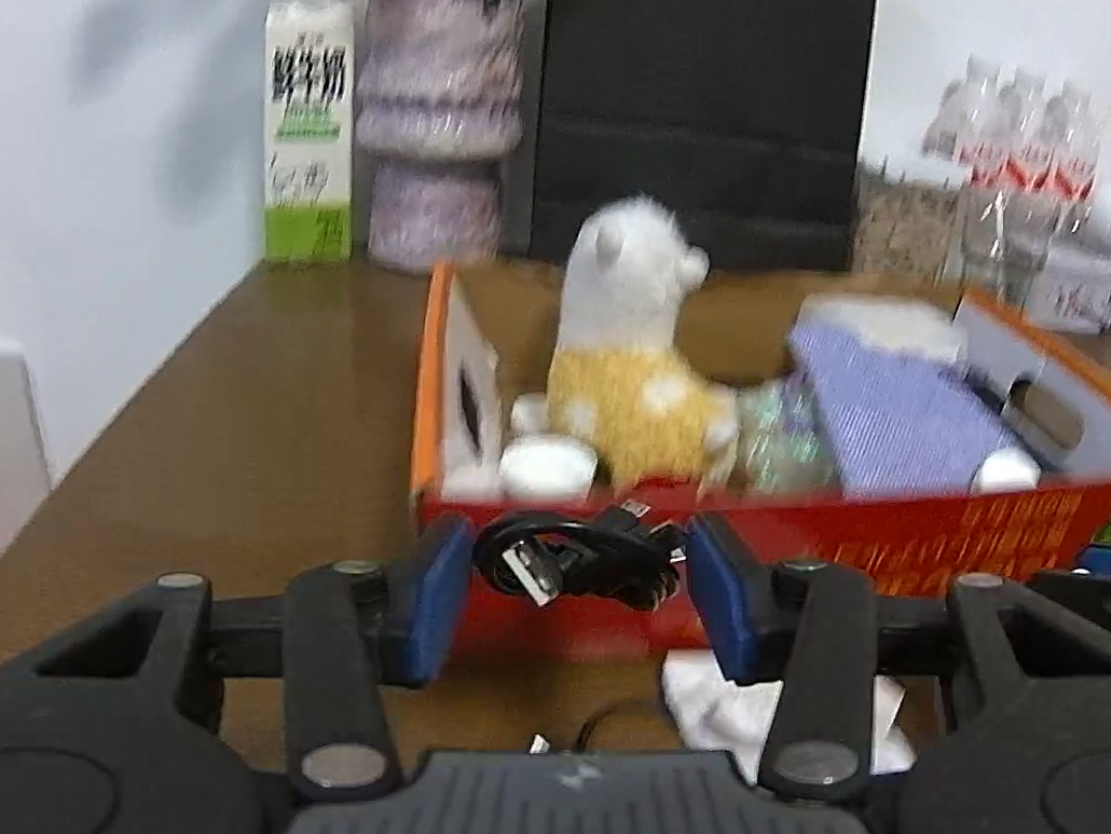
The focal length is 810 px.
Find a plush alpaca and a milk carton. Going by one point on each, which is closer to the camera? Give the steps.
Plush alpaca: pixel (621, 391), depth ≈ 34.5 cm
Milk carton: pixel (310, 25), depth ≈ 57.7 cm
Compare the depths: 34.5 < 57.7
Answer: plush alpaca
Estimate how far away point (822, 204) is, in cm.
62.9
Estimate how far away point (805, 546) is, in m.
0.245
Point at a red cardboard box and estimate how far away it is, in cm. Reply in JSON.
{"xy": [508, 317], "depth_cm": 44.9}
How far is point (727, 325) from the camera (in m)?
0.467
